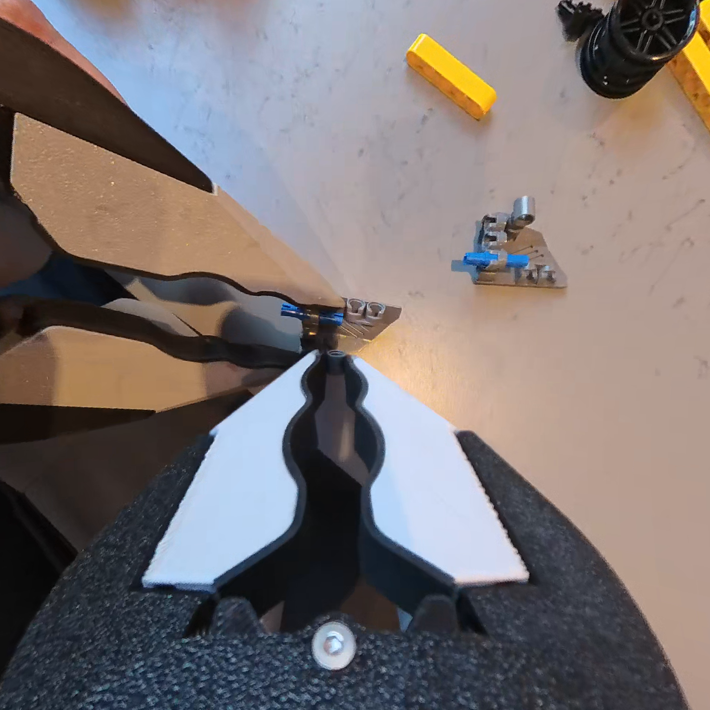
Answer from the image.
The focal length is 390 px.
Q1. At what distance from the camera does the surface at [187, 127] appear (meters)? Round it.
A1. approx. 0.17 meters

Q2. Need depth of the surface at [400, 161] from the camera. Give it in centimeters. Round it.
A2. approx. 17 centimeters

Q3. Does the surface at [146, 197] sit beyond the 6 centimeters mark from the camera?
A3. yes

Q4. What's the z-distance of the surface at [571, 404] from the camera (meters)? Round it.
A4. approx. 0.17 meters

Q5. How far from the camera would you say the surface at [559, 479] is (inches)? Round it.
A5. approx. 7 inches

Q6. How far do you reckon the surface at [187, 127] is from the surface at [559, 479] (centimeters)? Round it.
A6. approx. 22 centimeters

